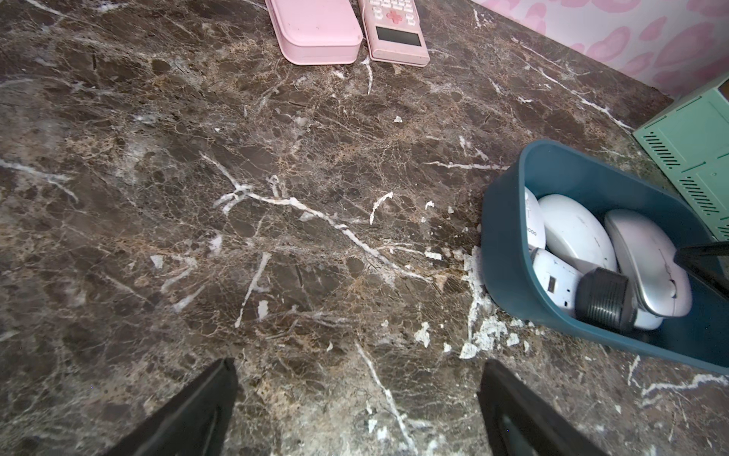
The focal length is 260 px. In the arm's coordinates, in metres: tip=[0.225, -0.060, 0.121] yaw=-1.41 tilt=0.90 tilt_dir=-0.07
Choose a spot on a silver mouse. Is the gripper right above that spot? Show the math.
Silver mouse: pixel (644, 247)
Where the gripper would land: (317, 356)
Error right in the image ≈ 0.325 m
Error up in the image ≈ 0.091 m
Image right, in the arm's axes = (cos(yaw), sin(yaw)) = (cos(-1.41), sin(-1.41)) = (0.160, -0.987)
Image up, in the arm's axes = (-sin(yaw), cos(yaw)) = (0.987, 0.160)
Move = error right × image right + error up × image up = 0.325 × (0.160, -0.987) + 0.091 × (0.987, 0.160) = (0.142, -0.306) m
Goal = tip + move = (0.225, -0.060) + (0.142, -0.306) = (0.367, -0.366) m
Distance to move = √(0.142² + (-0.306)²) = 0.337 m
Lined up (within 0.02 m)? 0.337 ≥ 0.02, so no
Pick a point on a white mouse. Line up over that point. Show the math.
White mouse: pixel (578, 241)
Where the gripper would land: (317, 356)
Error right in the image ≈ 0.255 m
Error up in the image ≈ 0.095 m
Image right, in the arm's axes = (cos(yaw), sin(yaw)) = (cos(-1.41), sin(-1.41)) = (0.160, -0.987)
Image up, in the arm's axes = (-sin(yaw), cos(yaw)) = (0.987, 0.160)
Move = error right × image right + error up × image up = 0.255 × (0.160, -0.987) + 0.095 × (0.987, 0.160) = (0.135, -0.236) m
Goal = tip + move = (0.225, -0.060) + (0.135, -0.236) = (0.360, -0.296) m
Distance to move = √(0.135² + (-0.236)²) = 0.272 m
Already lined up (within 0.02 m)? 0.272 ≥ 0.02, so no
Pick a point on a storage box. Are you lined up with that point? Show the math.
Storage box: pixel (553, 168)
Where the gripper would land: (317, 356)
Error right in the image ≈ 0.236 m
Error up in the image ≈ 0.167 m
Image right, in the arm's axes = (cos(yaw), sin(yaw)) = (cos(-1.41), sin(-1.41)) = (0.160, -0.987)
Image up, in the arm's axes = (-sin(yaw), cos(yaw)) = (0.987, 0.160)
Move = error right × image right + error up × image up = 0.236 × (0.160, -0.987) + 0.167 × (0.987, 0.160) = (0.203, -0.206) m
Goal = tip + move = (0.225, -0.060) + (0.203, -0.206) = (0.428, -0.266) m
Distance to move = √(0.203² + (-0.206)²) = 0.289 m
Lined up (within 0.02 m)? 0.289 ≥ 0.02, so no
